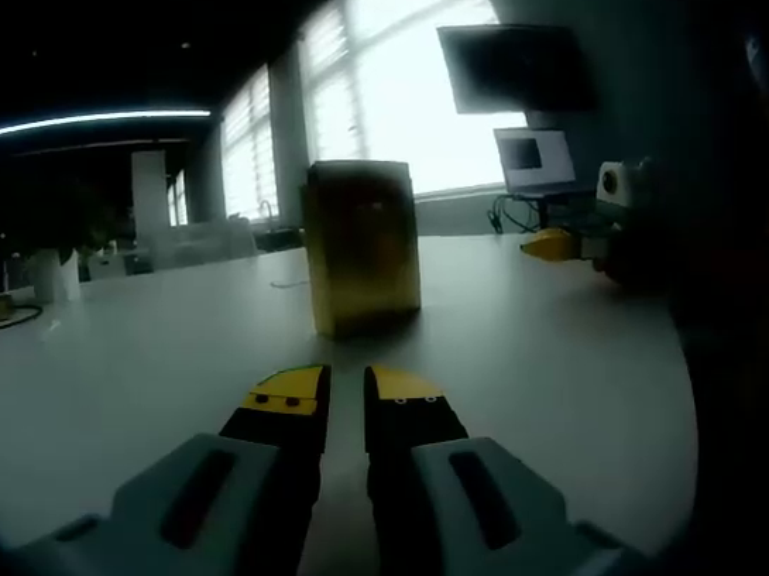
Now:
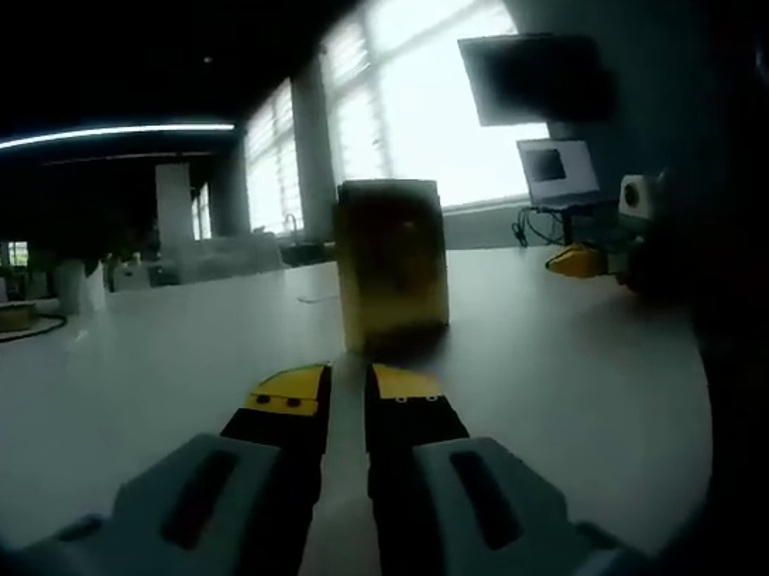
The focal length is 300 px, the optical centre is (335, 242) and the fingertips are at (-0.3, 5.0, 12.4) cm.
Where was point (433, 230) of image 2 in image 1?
[404, 213]
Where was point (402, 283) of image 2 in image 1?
[372, 267]
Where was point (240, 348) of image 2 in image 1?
[216, 335]
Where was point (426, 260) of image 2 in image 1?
[397, 244]
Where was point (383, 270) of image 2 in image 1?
[352, 253]
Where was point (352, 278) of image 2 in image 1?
[321, 262]
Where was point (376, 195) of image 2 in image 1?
[345, 177]
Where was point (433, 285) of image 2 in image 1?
[404, 270]
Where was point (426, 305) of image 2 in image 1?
[397, 289]
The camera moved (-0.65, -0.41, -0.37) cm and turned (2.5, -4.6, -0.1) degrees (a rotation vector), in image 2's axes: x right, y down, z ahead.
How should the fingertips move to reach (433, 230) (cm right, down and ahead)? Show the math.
Match in image 1: (404, 213)
Lens distortion: small
Corrected for the turn = (404, 213) rotated by (-2.5, 4.6, 0.1) degrees = (430, 226)
Shift in y = 226 - 230 = -4 px, too small to triangulate
Estimated depth ~ 31.4 cm
Right of the camera ~ 10.7 cm
Down from the camera ~ -1.3 cm
Offset = (right, down, depth) - fingertips = (10.7, -1.3, 31.4) - (-0.3, 5.0, 12.4) = (11.0, -6.3, 19.0) cm
If I closed now, would that point be between the fingertips? no
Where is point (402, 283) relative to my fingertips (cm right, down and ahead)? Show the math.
Match in image 1: (372, 267)
Lens distortion: small
Corrected for the turn = (372, 267) rotated by (-2.5, 4.6, 0.1) degrees = (397, 281)
Shift in x = 397 - 402 = -5 px, too small to triangulate
Estimated depth ~ 30.0 cm
Right of the camera ~ 6.9 cm
Down from the camera ~ 4.1 cm
Offset = (right, down, depth) - fingertips = (6.9, 4.1, 30.0) - (-0.3, 5.0, 12.4) = (7.2, -0.9, 17.6) cm
If I closed now, would that point be between the fingertips? no
